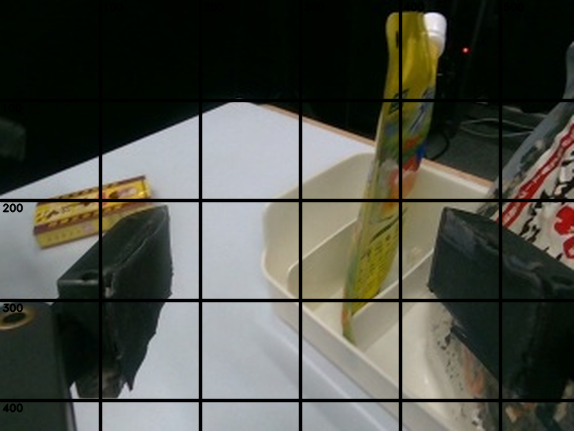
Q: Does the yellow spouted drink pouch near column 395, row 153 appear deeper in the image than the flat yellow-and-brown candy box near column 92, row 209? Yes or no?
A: no
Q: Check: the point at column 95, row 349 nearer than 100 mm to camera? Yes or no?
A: yes
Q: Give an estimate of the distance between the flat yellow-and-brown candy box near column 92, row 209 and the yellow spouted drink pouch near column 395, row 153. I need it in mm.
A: 319 mm
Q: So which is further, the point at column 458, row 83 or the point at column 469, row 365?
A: the point at column 458, row 83
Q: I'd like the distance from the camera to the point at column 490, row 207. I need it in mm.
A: 257 mm
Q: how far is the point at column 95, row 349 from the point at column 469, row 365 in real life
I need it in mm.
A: 225 mm
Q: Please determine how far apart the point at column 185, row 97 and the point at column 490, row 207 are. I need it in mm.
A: 1274 mm
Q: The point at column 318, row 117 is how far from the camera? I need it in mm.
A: 1725 mm
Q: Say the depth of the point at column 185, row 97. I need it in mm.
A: 1359 mm
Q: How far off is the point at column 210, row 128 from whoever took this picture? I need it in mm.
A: 591 mm
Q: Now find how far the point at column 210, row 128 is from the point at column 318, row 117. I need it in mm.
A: 1200 mm
